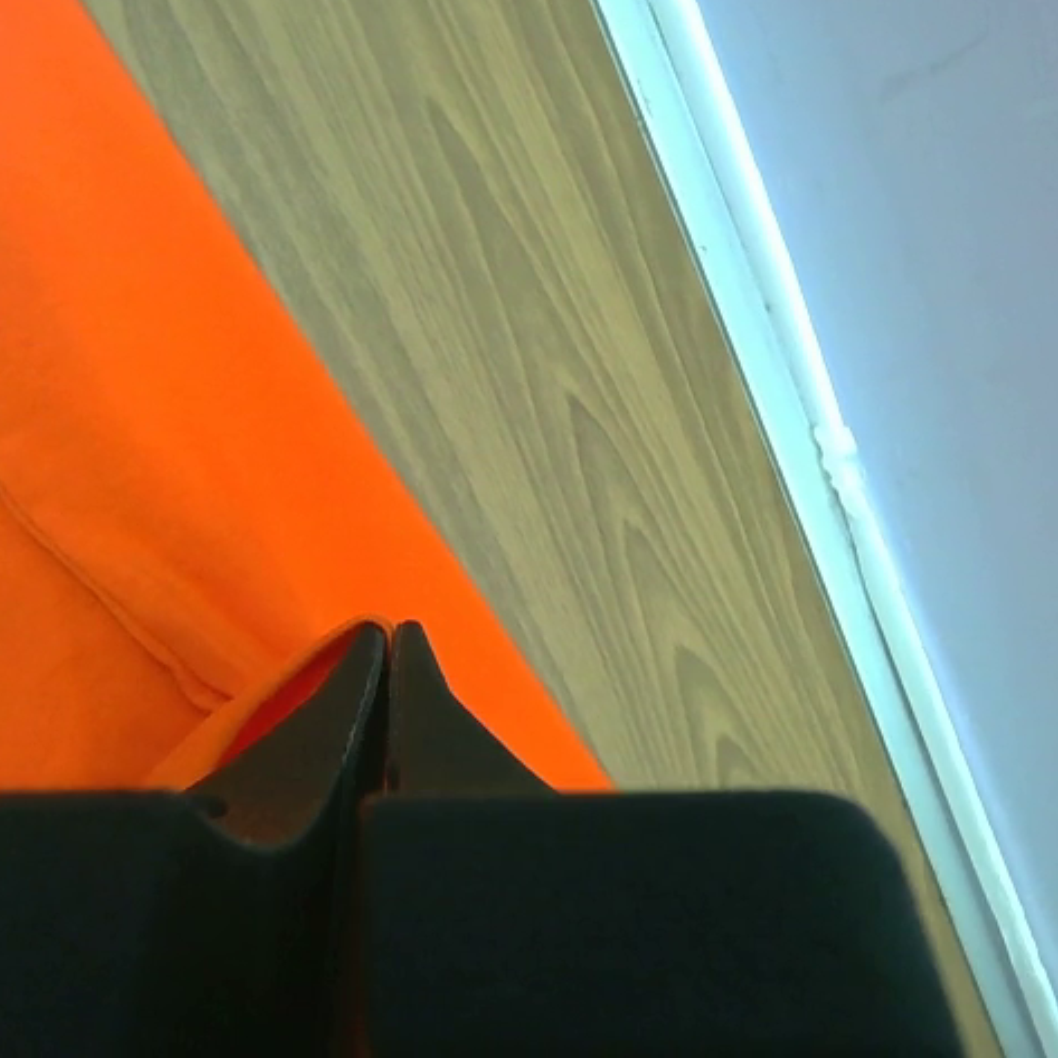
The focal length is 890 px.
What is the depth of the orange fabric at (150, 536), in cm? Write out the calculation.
Real size: about 16.9 cm
Edge pixels: (145, 108), (154, 770)
Size in the image = sqrt((154 - 145)^2 + (770 - 108)^2) = 662 px
Depth = focal length * real size / size in the image = 890 * 16.9 / 662 = 22.7 cm
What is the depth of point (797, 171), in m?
0.304
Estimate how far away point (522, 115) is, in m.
0.277
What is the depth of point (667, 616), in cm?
29.1
